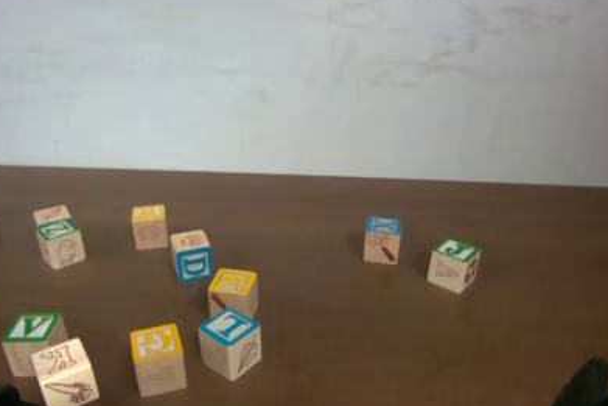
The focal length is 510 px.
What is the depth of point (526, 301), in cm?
41.3
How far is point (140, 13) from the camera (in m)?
0.570
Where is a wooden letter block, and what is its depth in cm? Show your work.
Pixel: (156, 343)
Edge pixels: (153, 327), (164, 391)
Size in pixels = sqrt((164 - 153)^2 + (391 - 327)^2) = 65 px
Actual size: about 4.2 cm
Distance from the camera = focal length * actual size / size in pixels = 510 * 4.2 / 65 = 33.0 cm
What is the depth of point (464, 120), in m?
0.592
